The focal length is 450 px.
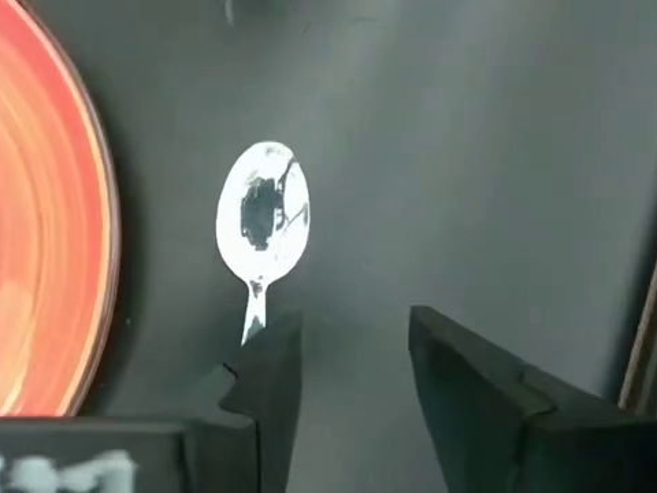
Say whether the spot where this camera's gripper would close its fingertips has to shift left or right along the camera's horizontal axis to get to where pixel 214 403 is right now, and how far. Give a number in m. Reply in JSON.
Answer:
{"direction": "left", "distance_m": 0.022}

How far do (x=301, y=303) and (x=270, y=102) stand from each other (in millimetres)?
89

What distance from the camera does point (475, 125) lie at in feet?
0.70

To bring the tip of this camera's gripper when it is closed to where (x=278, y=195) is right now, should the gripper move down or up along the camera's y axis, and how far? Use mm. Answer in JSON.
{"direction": "up", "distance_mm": 41}

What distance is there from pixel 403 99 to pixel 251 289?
0.11 meters

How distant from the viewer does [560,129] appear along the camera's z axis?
0.22 metres

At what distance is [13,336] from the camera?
15.1 centimetres

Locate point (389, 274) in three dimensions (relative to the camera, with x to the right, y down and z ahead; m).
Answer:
(0.027, 0.012, 0.198)

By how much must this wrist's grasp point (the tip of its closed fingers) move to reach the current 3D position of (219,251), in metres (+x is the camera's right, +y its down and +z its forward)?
(-0.052, -0.017, 0.075)

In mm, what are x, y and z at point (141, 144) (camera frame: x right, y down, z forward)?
(-79, -43, 183)

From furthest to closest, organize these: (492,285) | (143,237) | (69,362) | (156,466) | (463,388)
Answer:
(492,285) → (143,237) → (69,362) → (463,388) → (156,466)

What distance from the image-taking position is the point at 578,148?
0.22 metres

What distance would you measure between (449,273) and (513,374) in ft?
0.44

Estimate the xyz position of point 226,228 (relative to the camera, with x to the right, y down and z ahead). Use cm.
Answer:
(-4.2, -0.8, 18.0)

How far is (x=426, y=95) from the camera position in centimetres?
21.0

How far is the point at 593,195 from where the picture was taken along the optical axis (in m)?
0.22

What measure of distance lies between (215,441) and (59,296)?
0.451 ft

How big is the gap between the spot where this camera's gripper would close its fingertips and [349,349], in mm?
86

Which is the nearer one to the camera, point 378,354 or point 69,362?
point 69,362

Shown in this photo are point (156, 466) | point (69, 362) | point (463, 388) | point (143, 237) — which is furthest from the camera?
point (143, 237)

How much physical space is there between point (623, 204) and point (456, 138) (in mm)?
92

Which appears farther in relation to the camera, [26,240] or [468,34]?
[468,34]

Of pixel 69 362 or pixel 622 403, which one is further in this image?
pixel 622 403

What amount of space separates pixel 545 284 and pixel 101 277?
0.629 ft

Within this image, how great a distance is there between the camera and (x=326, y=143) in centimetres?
19.8

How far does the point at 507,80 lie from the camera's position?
218 mm

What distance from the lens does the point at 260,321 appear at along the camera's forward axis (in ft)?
0.60
